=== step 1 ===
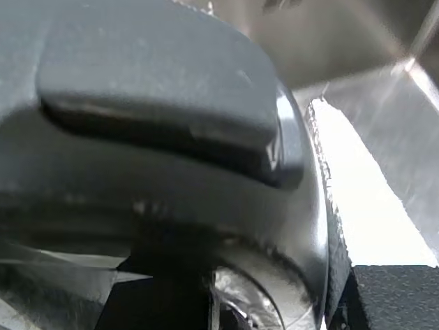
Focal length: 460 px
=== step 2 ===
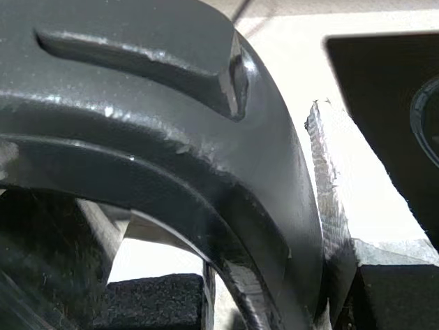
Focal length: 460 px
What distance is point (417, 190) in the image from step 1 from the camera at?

56.5 centimetres

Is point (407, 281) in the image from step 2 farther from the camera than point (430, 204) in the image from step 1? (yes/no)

No

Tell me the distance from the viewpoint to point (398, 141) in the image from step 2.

48.6 centimetres

